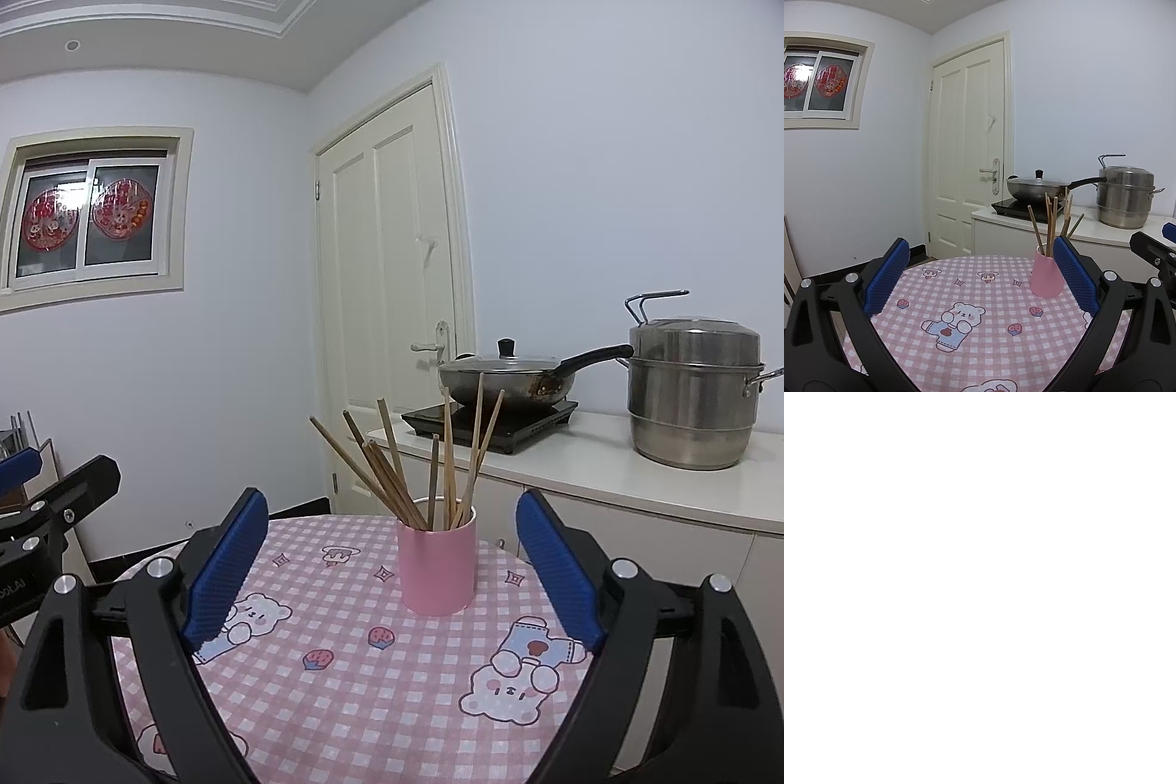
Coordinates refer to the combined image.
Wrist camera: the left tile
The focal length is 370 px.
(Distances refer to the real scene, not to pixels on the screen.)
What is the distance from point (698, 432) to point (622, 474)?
0.151m

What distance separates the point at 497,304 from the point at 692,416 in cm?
73.8

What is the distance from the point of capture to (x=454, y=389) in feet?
2.663

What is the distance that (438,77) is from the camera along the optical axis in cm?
105.6

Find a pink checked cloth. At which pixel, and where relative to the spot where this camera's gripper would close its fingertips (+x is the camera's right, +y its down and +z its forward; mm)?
(345,682), offset (-41, 216, 122)

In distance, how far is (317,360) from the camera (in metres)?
1.922

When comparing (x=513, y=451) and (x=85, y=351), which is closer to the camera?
(x=513, y=451)

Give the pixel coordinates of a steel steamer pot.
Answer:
[694,392]

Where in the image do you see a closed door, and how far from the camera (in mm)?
(394, 302), 1448 mm

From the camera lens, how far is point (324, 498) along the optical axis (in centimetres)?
201.8

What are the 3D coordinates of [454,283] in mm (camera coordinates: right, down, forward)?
(206, -359, 1201)

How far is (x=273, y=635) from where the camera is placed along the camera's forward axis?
0.309 metres

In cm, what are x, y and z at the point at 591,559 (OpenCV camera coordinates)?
(5.3, 4.4, 8.2)

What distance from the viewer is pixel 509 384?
70.2cm

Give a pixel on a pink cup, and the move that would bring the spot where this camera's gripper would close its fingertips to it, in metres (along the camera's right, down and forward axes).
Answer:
(436, 567), offset (0.043, 0.132, 0.201)

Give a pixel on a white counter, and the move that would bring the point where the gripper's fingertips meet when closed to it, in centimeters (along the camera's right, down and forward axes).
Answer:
(665, 477), offset (42.4, 9.5, 32.6)

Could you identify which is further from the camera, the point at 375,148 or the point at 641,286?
the point at 375,148

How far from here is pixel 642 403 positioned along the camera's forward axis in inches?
21.41

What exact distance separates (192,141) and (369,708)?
2.125m

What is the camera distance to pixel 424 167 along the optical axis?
1.217m

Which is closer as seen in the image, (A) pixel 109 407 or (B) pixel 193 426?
(A) pixel 109 407

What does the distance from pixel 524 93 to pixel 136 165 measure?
1.736 metres

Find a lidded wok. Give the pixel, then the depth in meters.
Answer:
(508,377), 0.696 meters
